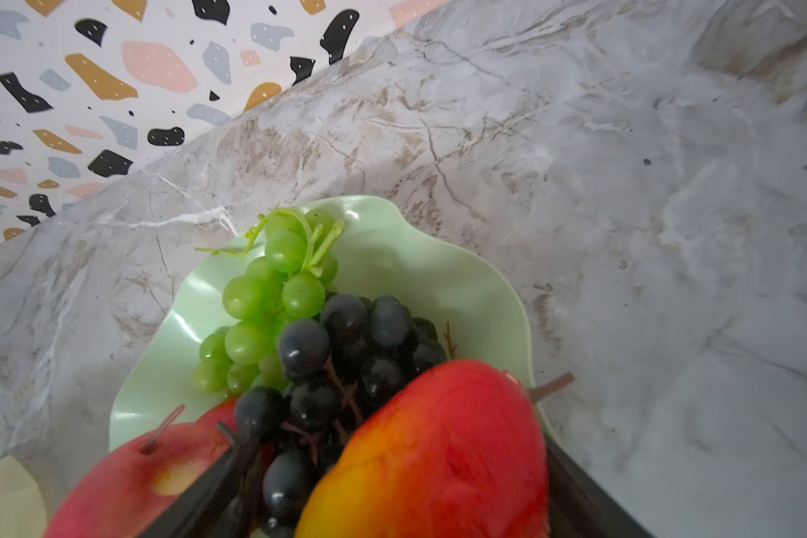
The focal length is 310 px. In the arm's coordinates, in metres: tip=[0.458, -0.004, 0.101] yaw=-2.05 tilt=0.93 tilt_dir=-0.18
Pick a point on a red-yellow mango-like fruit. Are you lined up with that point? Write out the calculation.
Red-yellow mango-like fruit: at (436, 455)
Spot straight below the gripper: (395, 447)
Offset right in the picture ≈ 0.020 m
Offset up in the picture ≈ 0.001 m
Picture right, in the arm's axes = (cos(yaw), sin(yaw)) = (cos(-2.05), sin(-2.05)) = (-0.461, -0.887)
Picture up, in the arm's axes = (-sin(yaw), cos(yaw)) = (0.887, -0.461)
Move = offset right × picture right + offset up × picture up = 0.020 × (-0.461, -0.887) + 0.001 × (0.887, -0.461) = (-0.008, -0.018) m
Goal = tip + move = (0.458, -0.004) + (-0.008, -0.018) = (0.450, -0.022) m
Distance to move = √((-0.008)² + (-0.018)²) = 0.01970 m
Lined up (within 0.02 m)? 0.01970 < 0.02, so yes
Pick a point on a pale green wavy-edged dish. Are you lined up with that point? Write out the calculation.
Pale green wavy-edged dish: at (412, 243)
Spot straight below the gripper: (395, 447)
Offset right in the picture ≈ 0.001 m
Offset up in the picture ≈ 0.074 m
Picture right, in the arm's axes = (cos(yaw), sin(yaw)) = (cos(-2.05), sin(-2.05)) = (-0.461, -0.887)
Picture up, in the arm's axes = (-sin(yaw), cos(yaw)) = (0.887, -0.461)
Move = offset right × picture right + offset up × picture up = 0.001 × (-0.461, -0.887) + 0.074 × (0.887, -0.461) = (0.065, -0.035) m
Goal = tip + move = (0.458, -0.004) + (0.065, -0.035) = (0.523, -0.039) m
Distance to move = √(0.065² + (-0.035)²) = 0.074 m
Lined up (within 0.02 m)? 0.074 ≥ 0.02, so no
